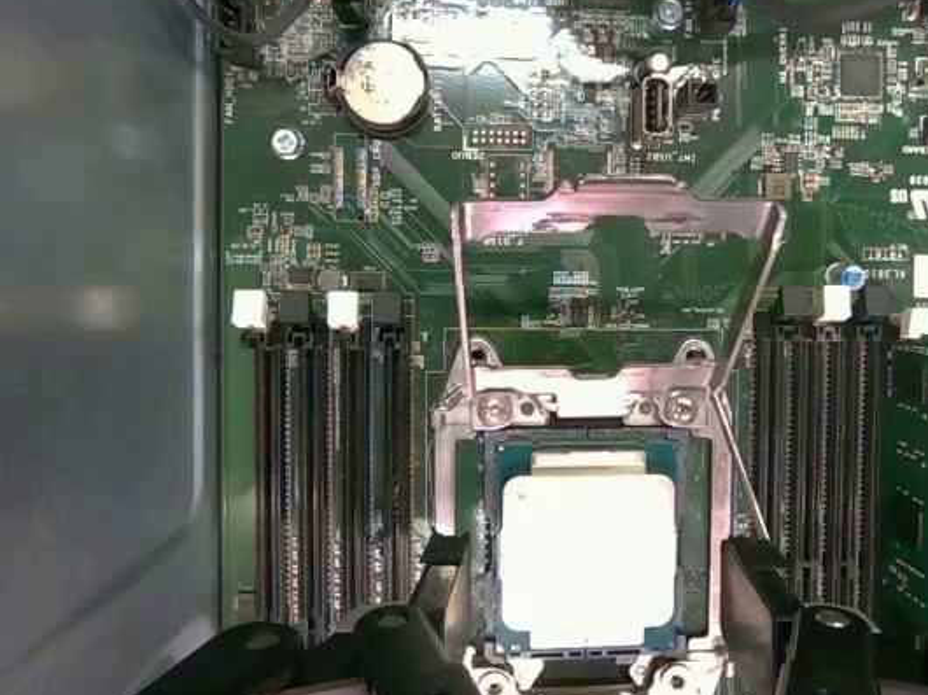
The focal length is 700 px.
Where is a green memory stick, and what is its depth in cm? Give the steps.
Position in the image: (920, 478)
Edge pixels: (914, 626), (922, 344)
Apparent span = √((922 - 914)² + (626 - 344)²) = 282 px
Real span ≈ 6.8 cm
Distance from the camera = focal length × real span / apparent span = 700 × 6.8 / 282 = 16.9 cm
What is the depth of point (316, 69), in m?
0.171
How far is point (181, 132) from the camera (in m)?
0.156
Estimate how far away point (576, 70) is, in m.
0.177
